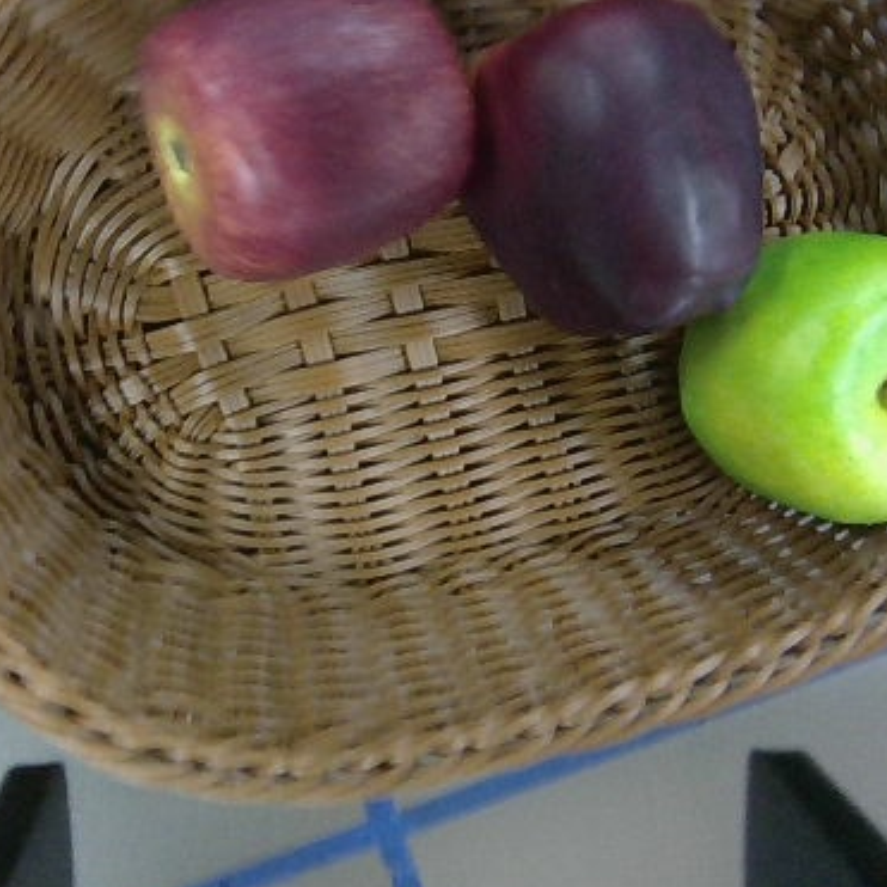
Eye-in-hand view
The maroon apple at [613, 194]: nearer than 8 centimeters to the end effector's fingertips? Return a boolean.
False

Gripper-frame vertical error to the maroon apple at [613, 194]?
8.9 centimeters up

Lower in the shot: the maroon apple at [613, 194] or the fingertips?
The fingertips

